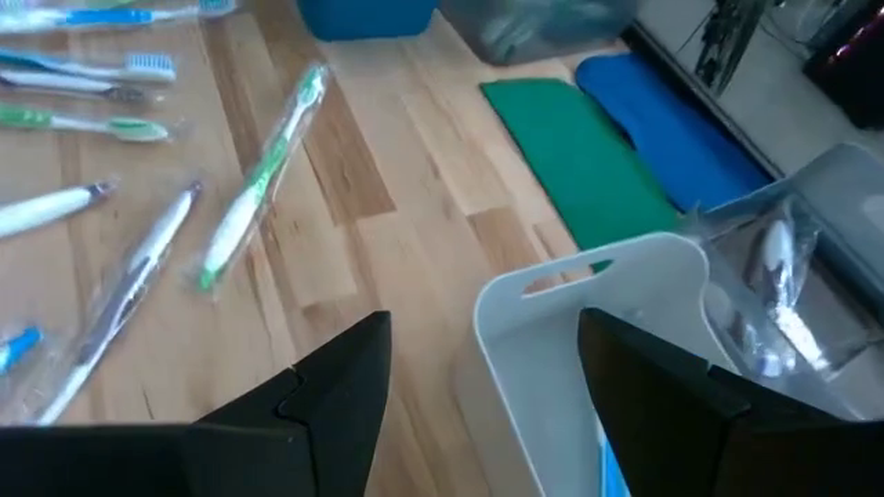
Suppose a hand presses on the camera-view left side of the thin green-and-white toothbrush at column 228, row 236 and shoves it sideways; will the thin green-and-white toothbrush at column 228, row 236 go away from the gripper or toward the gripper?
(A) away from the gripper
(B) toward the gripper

B

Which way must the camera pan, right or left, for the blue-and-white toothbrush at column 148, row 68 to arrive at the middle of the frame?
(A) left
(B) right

A

